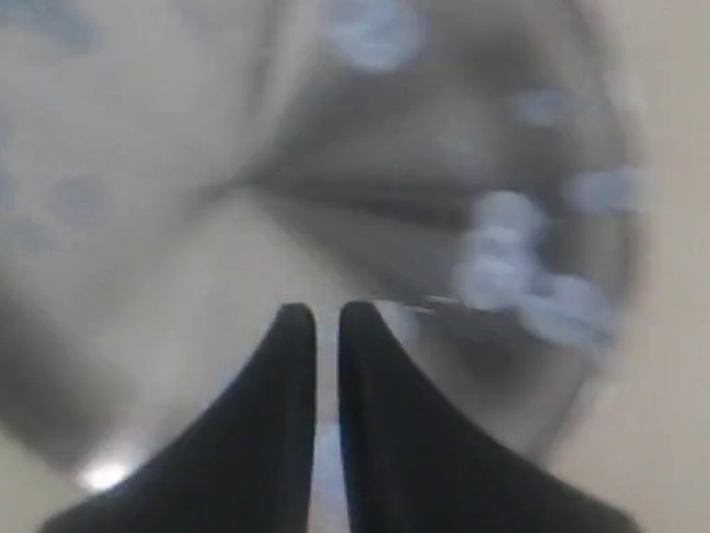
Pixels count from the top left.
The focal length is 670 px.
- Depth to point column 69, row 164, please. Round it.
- 7 in.
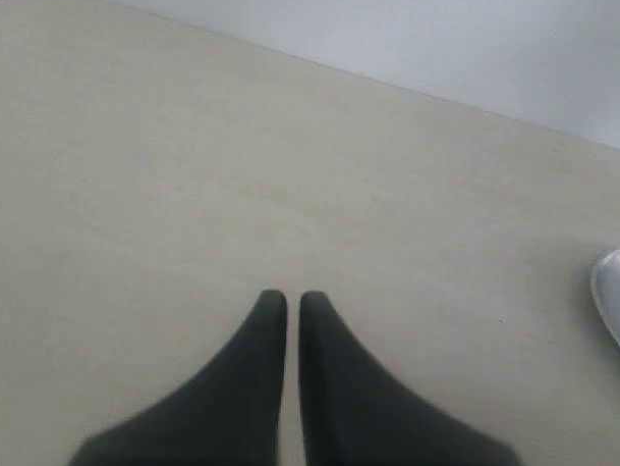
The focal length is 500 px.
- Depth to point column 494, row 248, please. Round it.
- 17 in.
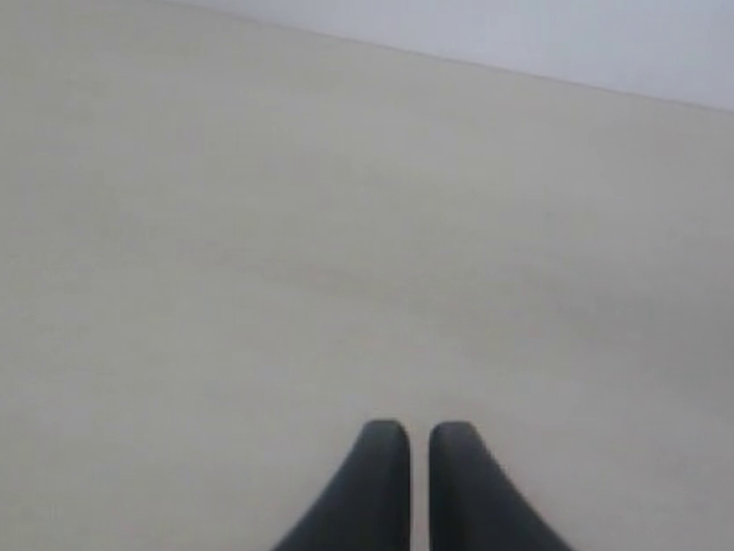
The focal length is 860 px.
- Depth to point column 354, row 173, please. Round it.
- 21 in.
